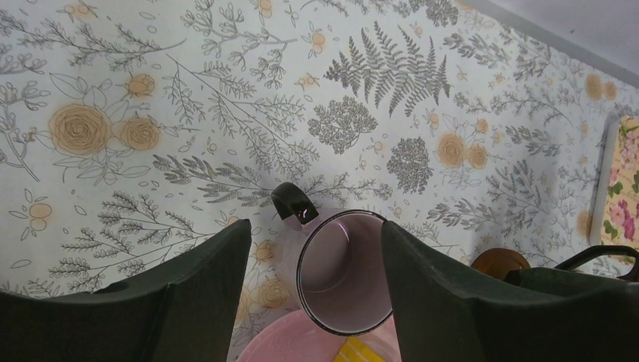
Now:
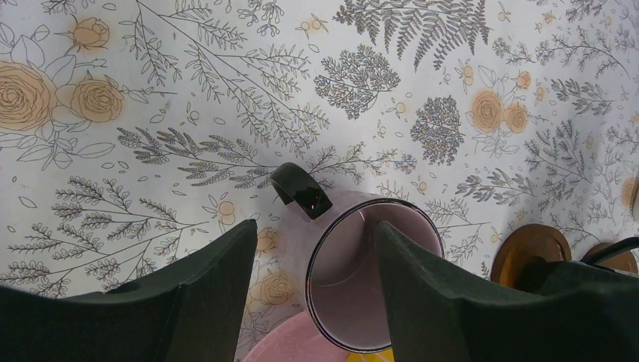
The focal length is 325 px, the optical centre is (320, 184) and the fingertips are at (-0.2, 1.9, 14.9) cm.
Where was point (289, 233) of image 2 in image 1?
[284, 244]
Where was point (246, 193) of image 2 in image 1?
[251, 210]
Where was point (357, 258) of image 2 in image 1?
[342, 269]
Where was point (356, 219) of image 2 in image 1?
[341, 235]
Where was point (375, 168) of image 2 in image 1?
[357, 194]
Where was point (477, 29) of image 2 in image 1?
[440, 85]
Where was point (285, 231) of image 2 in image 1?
[281, 243]
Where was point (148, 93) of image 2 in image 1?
[178, 129]
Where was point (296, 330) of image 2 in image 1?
[288, 329]
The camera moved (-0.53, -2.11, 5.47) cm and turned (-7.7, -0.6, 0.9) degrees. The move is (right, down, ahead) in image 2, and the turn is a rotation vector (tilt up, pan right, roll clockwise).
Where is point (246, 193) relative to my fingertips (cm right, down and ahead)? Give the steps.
Match in image 1: (251, 210)
Lens distortion: small
Corrected for the turn = (251, 210) rotated by (7.7, 0.6, -0.9) degrees = (255, 167)
Shift in y = 167 - 193 = -26 px
Pixels from centre = 167 - 184 = -17 px
Depth = (focal length * move down - pixels from centre * move ahead) / shift = (325 * (-2.11) - (-17) * 5.47) / (-26) = (-685.75 - (-92.99)) / (-26) = -592.76 / (-26) = 22.8 cm
Right of the camera = (x - centre x) * depth / focal length = (246 - 320) * 22.8 / 325 = -5.2 cm
Down from the camera = (y - centre y) * depth / focal length = (193 - 184) * 22.8 / 325 = 0.6 cm
From the fingertips = (right, down, depth) - fingertips = (-5.2, 0.6, 22.8) - (-0.2, 1.9, 14.9) = (-5.0, -1.3, 7.9) cm
Between the fingers? no
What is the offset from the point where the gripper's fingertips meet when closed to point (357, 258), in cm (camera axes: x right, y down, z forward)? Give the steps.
Match in image 1: (342, 269)
Lens distortion: small
Corrected for the turn = (342, 269) rotated by (7.7, 0.6, -0.9) degrees = (346, 223)
Shift in y = 223 - 258 = -35 px
Pixels from centre = 223 - 184 = 39 px
Depth = (focal length * move down - pixels from centre * move ahead) / shift = (325 * (-2.11) - 39 * 5.47) / (-35) = (-685.75 - 213.33) / (-35) = -899.08 / (-35) = 25.7 cm
Right of the camera = (x - centre x) * depth / focal length = (357 - 320) * 25.7 / 325 = 2.9 cm
Down from the camera = (y - centre y) * depth / focal length = (258 - 184) * 25.7 / 325 = 5.9 cm
From the fingertips = (right, down, depth) - fingertips = (2.9, 5.9, 25.7) - (-0.2, 1.9, 14.9) = (3.1, 4.0, 10.8) cm
Between the fingers? no
